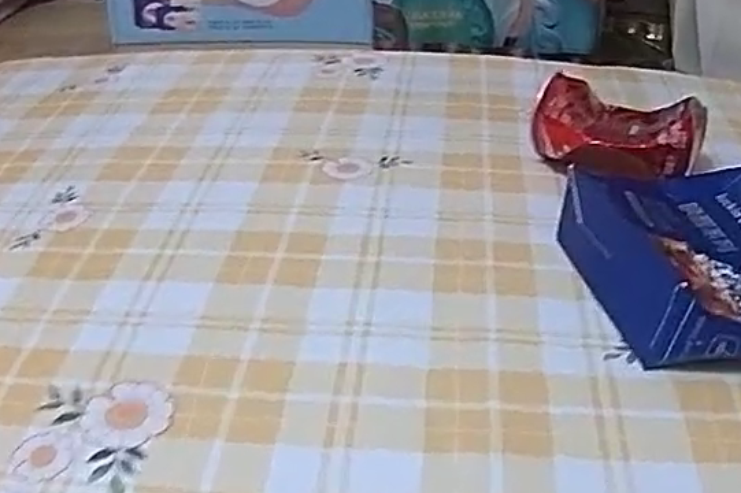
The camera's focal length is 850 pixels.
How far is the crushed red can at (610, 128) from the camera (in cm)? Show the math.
Real size ≈ 9.7 cm
Edge pixels: (533, 114), (699, 146)
Apparent size = √((699 - 533)² + (146 - 114)²) = 169 px
Distance from the camera = focal length · real size / apparent size = 850 · 9.7 / 169 = 48.8 cm
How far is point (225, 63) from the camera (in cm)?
62.7
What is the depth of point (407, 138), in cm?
52.4
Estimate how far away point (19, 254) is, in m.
0.402
